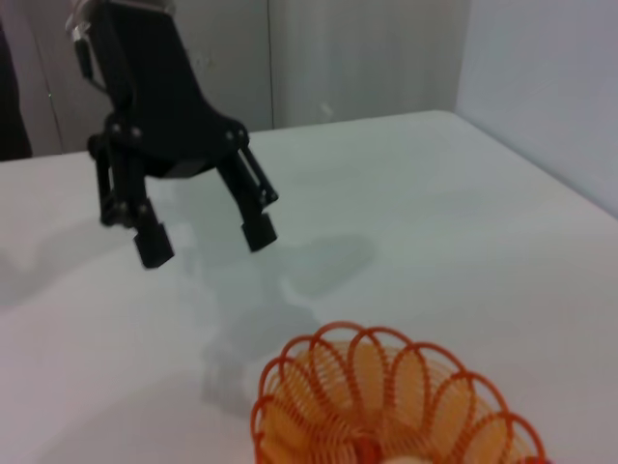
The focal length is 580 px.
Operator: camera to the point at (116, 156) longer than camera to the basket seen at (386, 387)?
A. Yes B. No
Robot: B
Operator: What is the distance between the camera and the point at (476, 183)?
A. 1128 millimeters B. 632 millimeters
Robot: B
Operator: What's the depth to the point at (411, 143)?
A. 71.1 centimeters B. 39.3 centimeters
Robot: A
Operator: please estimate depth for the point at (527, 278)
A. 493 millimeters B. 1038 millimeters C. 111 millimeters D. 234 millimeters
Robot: A
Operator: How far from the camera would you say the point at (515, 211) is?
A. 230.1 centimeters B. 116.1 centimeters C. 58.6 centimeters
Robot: C
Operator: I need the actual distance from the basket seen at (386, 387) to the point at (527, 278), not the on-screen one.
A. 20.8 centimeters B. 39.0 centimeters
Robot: A
